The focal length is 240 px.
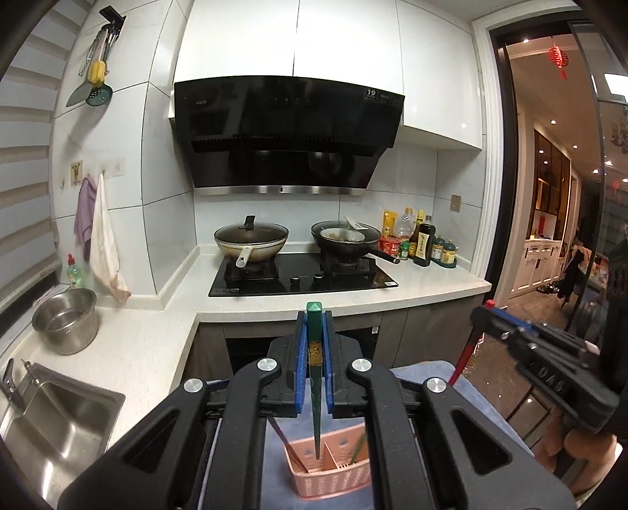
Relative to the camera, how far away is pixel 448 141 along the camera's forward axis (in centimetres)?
98.2

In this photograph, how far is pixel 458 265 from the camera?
4.048 ft

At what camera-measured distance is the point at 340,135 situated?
892 millimetres

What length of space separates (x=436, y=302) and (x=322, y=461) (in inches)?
32.54

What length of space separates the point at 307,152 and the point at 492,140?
0.948 meters

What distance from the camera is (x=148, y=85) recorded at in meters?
0.471

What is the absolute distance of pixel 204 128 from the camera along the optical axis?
76.3 cm

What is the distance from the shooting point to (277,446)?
36.7cm

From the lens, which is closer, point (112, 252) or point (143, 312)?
point (112, 252)

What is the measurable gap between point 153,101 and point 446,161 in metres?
1.542

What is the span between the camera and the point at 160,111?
607 mm

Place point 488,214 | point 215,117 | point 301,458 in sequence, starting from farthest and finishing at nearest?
point 488,214
point 215,117
point 301,458

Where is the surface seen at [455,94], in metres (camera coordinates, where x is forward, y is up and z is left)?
(0.839, 0.788, -0.693)

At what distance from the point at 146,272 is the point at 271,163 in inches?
28.19

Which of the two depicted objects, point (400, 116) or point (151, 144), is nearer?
point (151, 144)

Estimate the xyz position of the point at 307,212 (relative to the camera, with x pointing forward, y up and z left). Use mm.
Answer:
(1305, 231, 35)

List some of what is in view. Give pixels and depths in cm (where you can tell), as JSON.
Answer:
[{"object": "black hob", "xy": [302, 278], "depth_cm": 101.3}, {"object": "pink slotted utensil basket", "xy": [334, 474]}, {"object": "steel sink", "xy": [59, 423]}, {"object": "blue cloth", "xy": [427, 372], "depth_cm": 56.3}, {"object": "purple stick", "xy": [281, 436], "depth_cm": 25.2}, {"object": "green chopstick", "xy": [314, 372]}]

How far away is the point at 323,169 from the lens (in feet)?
3.678
